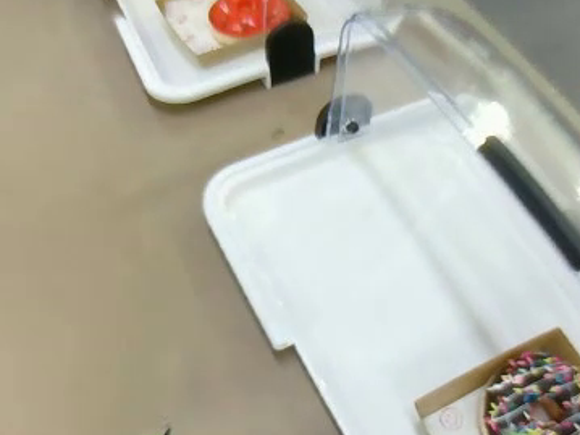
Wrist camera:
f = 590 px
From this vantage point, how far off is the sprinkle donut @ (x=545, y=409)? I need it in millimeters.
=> 387 millimeters.
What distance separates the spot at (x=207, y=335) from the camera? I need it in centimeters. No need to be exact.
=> 47 centimeters.
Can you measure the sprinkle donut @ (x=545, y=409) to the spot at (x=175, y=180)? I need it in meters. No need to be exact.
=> 0.39 meters.
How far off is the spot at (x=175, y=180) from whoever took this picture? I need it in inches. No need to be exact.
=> 22 inches.
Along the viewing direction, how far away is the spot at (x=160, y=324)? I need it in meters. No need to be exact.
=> 0.48 meters.
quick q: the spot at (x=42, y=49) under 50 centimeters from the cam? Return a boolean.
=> False
